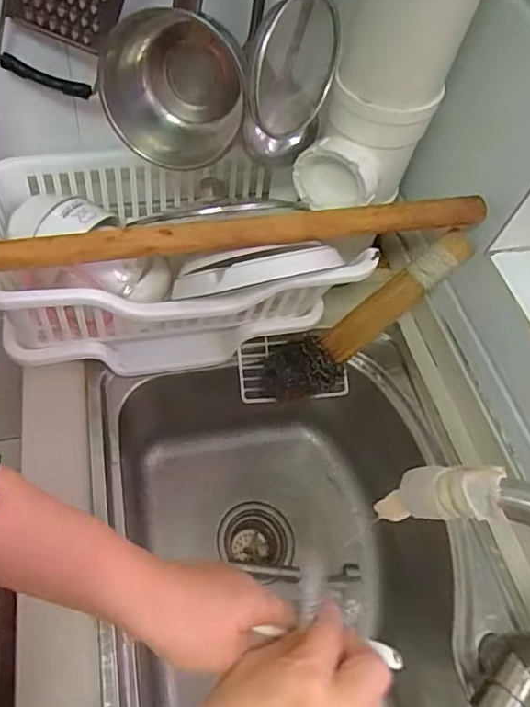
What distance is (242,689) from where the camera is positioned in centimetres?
34.7

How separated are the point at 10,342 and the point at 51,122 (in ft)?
0.93

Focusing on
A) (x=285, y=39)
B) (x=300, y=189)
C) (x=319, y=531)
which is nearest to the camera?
(x=285, y=39)

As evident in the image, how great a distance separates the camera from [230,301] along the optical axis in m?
0.59

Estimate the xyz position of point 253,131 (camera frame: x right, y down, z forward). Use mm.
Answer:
(-13, -244, 576)

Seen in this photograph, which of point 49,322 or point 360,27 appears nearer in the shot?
point 360,27

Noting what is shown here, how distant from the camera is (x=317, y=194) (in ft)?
2.15

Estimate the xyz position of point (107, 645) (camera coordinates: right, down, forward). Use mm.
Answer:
(-155, 280, 548)

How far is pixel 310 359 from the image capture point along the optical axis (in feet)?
2.25

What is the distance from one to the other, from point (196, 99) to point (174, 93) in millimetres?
25

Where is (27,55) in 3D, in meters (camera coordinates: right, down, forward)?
(-0.259, -0.325, 0.536)

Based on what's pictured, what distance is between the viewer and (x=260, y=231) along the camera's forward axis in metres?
0.56

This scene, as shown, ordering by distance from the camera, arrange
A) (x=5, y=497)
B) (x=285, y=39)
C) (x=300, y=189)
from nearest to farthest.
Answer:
(x=5, y=497) < (x=285, y=39) < (x=300, y=189)

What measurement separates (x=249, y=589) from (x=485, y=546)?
0.38 meters

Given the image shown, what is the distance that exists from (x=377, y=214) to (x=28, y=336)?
425 millimetres

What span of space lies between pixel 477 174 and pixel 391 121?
14.6cm

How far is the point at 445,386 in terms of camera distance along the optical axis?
0.81 metres

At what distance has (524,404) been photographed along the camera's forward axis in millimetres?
749

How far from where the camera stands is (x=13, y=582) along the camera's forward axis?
1.101ft

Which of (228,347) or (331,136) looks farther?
(228,347)

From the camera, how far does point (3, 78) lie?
574 millimetres

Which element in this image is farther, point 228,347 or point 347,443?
point 347,443

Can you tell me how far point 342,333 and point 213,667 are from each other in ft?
1.35
